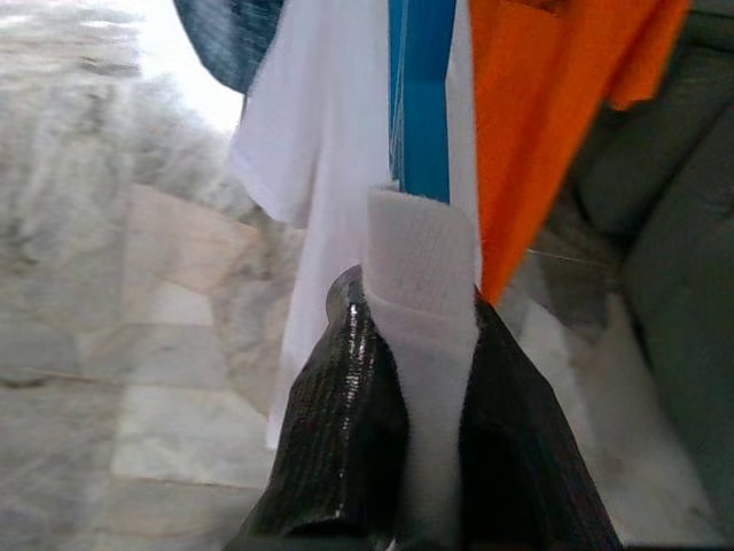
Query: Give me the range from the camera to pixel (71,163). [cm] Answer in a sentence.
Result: The distance between the lens and pixel (71,163) is 107.4 centimetres.
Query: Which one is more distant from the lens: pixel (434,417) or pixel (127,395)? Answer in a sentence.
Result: Out of pixel (434,417) and pixel (127,395), the one further from the camera is pixel (127,395).
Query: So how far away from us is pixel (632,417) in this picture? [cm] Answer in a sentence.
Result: Seen from the camera, pixel (632,417) lies at a depth of 87.7 centimetres.
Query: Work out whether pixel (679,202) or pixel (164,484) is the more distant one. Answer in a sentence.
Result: For pixel (679,202) versus pixel (164,484), the deeper object is pixel (679,202).
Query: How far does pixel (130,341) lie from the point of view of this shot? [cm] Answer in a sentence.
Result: Looking through the camera, pixel (130,341) is about 83.5 centimetres away.
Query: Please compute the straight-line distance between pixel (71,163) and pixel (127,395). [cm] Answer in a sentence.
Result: The estimated distance from pixel (127,395) to pixel (71,163) is 61.4 centimetres.
